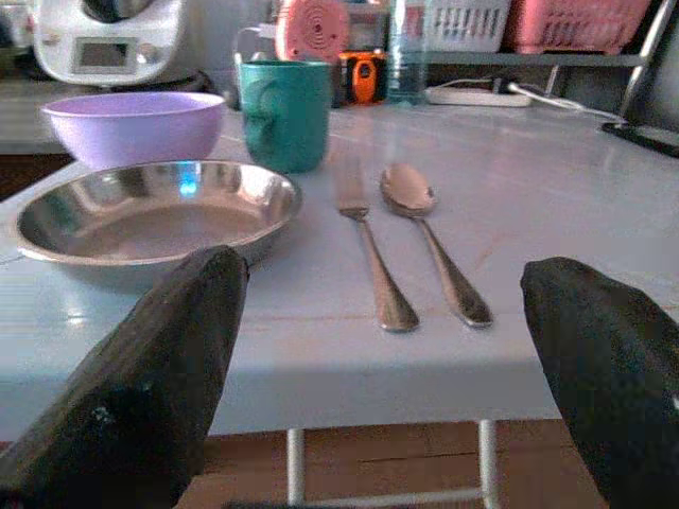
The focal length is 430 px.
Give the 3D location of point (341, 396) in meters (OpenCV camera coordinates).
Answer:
(0.001, 0.059, 0.175)

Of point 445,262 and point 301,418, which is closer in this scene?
point 301,418

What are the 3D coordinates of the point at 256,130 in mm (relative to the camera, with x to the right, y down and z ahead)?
(-64, -92, 333)

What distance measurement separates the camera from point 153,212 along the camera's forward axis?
29.2 centimetres

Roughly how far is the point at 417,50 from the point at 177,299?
2.403 feet

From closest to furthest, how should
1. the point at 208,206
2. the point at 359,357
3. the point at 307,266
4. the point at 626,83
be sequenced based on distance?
the point at 359,357 < the point at 307,266 < the point at 208,206 < the point at 626,83

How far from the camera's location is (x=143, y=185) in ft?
0.989

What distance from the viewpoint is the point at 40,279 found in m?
0.223

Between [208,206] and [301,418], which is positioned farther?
[208,206]

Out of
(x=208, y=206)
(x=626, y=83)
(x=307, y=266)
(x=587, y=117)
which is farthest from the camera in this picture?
(x=626, y=83)

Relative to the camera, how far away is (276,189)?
282 millimetres

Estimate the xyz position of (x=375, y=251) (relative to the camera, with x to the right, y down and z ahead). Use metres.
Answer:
(0.021, 0.001, 0.253)

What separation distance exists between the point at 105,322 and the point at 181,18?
0.809 m

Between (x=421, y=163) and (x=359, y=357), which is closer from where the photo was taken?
(x=359, y=357)

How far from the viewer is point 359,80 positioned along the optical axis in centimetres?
71.4

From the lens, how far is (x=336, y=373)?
172mm

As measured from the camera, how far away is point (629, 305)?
0.236ft

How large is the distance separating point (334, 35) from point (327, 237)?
0.588 m

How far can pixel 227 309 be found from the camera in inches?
3.48

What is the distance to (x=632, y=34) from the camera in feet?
2.619

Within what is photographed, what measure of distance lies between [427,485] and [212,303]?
3.049 ft

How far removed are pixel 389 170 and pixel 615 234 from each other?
0.165 metres

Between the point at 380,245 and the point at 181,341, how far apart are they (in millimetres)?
206
